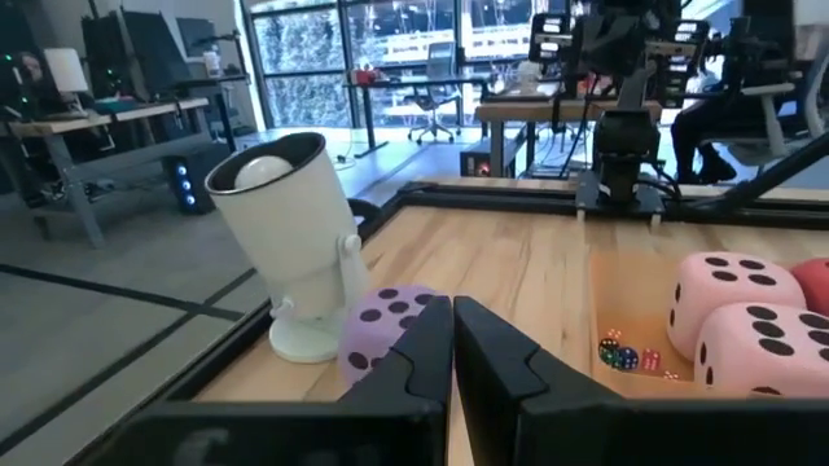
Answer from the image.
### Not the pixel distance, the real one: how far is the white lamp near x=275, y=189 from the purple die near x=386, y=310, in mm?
127 millimetres

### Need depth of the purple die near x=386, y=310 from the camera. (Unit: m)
0.331 metres

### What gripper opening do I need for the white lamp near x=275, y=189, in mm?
93 millimetres

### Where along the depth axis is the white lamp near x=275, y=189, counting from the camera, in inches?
12.7 inches

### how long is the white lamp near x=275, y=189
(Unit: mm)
208 millimetres

